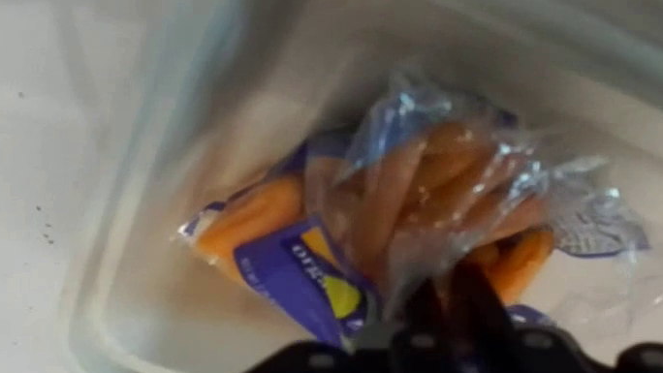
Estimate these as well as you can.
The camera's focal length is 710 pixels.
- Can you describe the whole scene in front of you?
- A clear plastic bag of orange carrots with a purple label lies in a pale bin with rounded corners. Dark gripper fingers reach in from the bottom edge of the view. The picture is somewhat blurry, and a light surface shows outside the bin on the left.
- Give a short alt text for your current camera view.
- Gripper reaching for bagged carrots in a bin
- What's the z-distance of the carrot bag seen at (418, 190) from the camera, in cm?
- 15.9 cm
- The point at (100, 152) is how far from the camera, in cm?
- 19.9 cm
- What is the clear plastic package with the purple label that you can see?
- It is a bag of carrots.
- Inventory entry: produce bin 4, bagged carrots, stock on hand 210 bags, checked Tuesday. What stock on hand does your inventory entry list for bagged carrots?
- 210 bags
